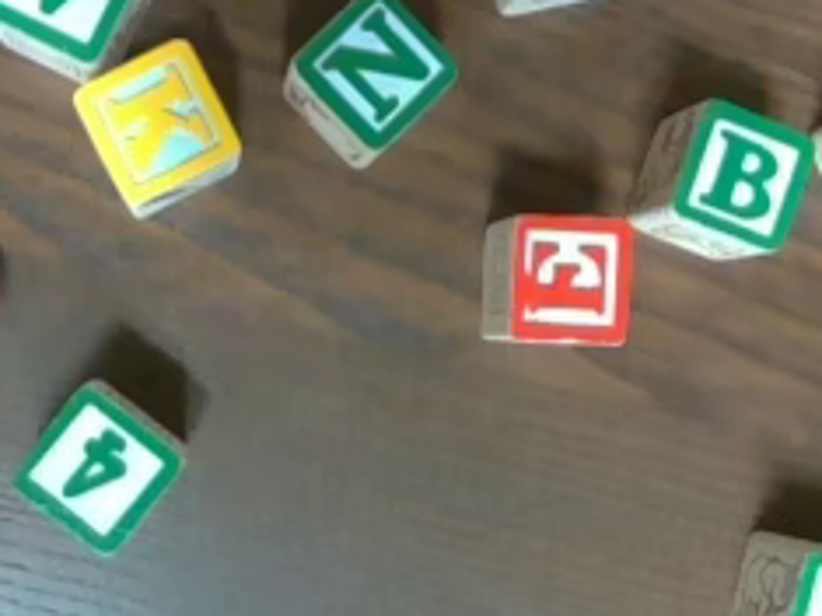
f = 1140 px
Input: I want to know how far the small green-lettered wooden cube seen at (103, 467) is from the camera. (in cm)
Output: 26.4cm.
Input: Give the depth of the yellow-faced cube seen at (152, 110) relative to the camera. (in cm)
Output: 26.3cm.
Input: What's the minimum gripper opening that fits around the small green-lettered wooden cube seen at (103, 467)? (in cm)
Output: 3.0cm.
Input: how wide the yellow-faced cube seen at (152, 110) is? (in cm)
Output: 3.0cm.
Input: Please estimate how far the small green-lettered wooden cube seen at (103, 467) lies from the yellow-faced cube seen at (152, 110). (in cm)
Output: 8.3cm.
